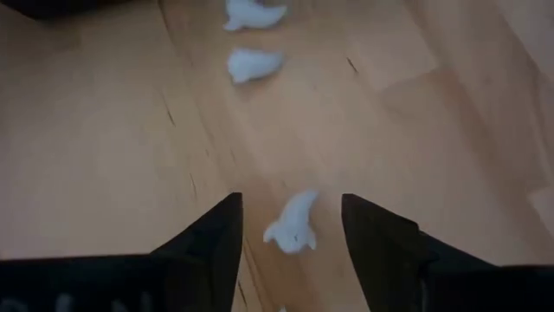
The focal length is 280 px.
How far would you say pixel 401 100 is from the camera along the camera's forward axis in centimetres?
15.1

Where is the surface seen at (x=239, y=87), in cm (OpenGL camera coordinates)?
(-2.1, 3.8, -15.1)

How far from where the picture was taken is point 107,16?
0.157m

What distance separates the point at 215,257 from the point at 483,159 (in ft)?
0.484

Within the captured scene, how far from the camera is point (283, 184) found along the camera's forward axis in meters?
0.140

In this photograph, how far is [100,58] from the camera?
0.500ft

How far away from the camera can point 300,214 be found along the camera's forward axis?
136mm

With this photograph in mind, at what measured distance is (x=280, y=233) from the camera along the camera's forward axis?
0.133 m

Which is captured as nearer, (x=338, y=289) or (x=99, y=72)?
(x=338, y=289)

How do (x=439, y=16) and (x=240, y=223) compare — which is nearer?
(x=240, y=223)

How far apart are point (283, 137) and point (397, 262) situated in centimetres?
8.7

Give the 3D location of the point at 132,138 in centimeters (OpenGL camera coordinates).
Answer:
(-7.5, 1.0, -14.4)

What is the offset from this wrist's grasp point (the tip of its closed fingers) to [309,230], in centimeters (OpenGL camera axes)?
(0.4, -1.6, -2.6)

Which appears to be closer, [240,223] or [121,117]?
[240,223]

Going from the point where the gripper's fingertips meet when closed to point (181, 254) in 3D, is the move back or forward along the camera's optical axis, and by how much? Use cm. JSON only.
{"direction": "back", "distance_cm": 5.0}

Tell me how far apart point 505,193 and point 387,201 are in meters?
0.062

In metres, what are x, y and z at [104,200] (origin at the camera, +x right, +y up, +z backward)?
(-0.086, -0.021, -0.137)

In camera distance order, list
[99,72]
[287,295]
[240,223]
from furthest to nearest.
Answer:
[99,72] → [287,295] → [240,223]

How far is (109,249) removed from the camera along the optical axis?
0.132 m

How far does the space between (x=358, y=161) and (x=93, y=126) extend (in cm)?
13.8

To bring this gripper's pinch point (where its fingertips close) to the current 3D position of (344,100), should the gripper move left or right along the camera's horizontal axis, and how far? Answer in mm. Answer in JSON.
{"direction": "right", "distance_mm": 25}

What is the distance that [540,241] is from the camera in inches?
5.36

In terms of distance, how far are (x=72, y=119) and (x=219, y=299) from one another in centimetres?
13.2

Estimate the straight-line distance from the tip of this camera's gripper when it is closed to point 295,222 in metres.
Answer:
0.027

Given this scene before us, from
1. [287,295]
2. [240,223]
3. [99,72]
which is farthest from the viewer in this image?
[99,72]

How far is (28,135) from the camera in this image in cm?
14.3

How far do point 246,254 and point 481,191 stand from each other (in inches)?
4.81
